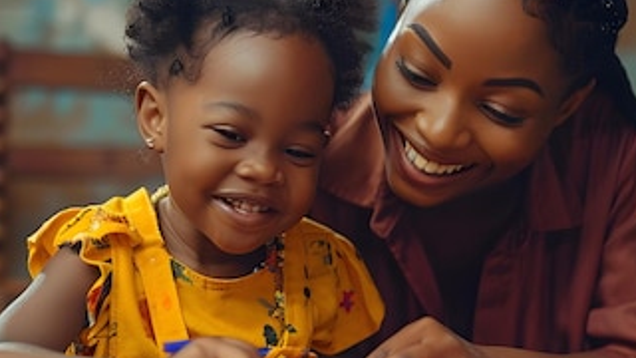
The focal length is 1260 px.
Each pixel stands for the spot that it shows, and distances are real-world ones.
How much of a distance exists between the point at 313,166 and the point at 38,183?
2386 mm

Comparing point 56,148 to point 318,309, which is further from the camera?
point 56,148

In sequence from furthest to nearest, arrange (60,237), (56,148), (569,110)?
(56,148) → (569,110) → (60,237)

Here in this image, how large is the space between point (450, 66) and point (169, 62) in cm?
29

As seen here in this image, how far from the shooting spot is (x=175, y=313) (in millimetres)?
1224

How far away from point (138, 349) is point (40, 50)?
2.27 metres

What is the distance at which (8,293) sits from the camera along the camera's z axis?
3.05m

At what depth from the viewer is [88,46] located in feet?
11.6

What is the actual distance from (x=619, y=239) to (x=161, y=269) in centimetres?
55

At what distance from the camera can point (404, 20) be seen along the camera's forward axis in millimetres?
1381

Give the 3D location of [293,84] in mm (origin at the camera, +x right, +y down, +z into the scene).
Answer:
(-24, -91, 1219)

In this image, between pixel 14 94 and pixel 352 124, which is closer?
pixel 352 124

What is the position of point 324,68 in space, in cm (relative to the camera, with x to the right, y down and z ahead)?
(1, -11, 126)

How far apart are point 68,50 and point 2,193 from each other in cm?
50

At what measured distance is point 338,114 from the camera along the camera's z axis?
1526mm

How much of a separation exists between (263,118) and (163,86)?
0.15 metres

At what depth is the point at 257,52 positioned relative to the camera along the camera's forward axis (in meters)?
1.22

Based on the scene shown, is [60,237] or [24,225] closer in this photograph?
[60,237]

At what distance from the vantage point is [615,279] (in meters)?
1.44

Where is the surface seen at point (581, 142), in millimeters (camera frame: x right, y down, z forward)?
(322, -45, 1533)

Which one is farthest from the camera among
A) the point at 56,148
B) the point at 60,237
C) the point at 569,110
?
the point at 56,148

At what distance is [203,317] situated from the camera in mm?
1252

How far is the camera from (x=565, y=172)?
151 centimetres
